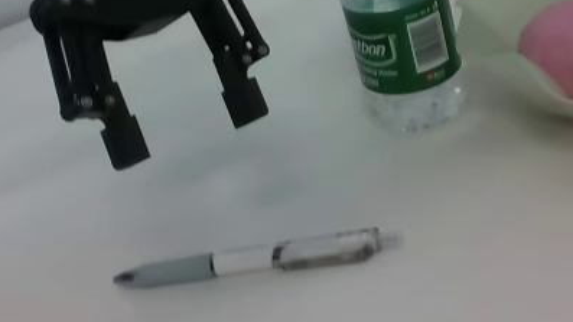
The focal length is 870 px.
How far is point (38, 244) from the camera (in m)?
0.513
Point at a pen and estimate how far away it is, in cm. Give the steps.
Position in the image: (261, 259)
Opposite edges: (116, 282), (399, 239)
Apparent span = √((399 − 116)² + (282 − 239)²) = 286 px
Real span ≈ 14.7 cm
Depth = focal length × real span ÷ apparent span = 870 × 14.7 ÷ 286 = 44.7 cm
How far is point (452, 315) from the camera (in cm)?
37.6
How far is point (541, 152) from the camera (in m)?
0.459
